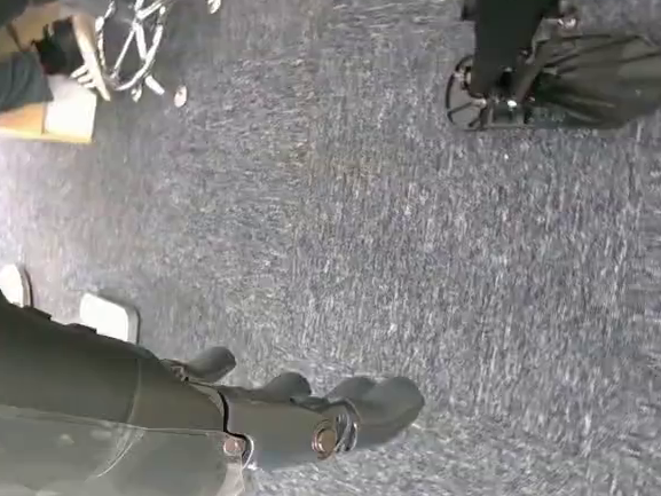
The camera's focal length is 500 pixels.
**Question:** please estimate depth for the spot at pixel 186,352
Answer in centimetres. Number only.
**Answer:** 90.6

**Question:** How far away does the spot at pixel 495,103 sit from the point where this was shot in centimetres? Number only.
**Answer:** 53.0

**Question:** What's the as-the-crow-flies distance from the spot at pixel 604,360 to the spot at pixel 616,357 in centimetres? Number only.
**Answer:** 1.1

**Question:** Please estimate how far the spot at pixel 495,103 lies from the spot at pixel 186,352. Answer in centimetres. Number only.
**Answer:** 67.4

**Question:** Give the 3D distance separating the spot at pixel 549,107 and the spot at pixel 580,78. Answer in centimetres. Number only.
**Answer:** 3.6

**Question:** Report the depth value at the spot at pixel 549,107. Answer in centimetres. Number only.
**Answer:** 51.2

**Question:** Tell me how far into the scene the spot at pixel 616,357 sits, measured from the camera. Answer in centimetres. Number only.
**Answer:** 48.7

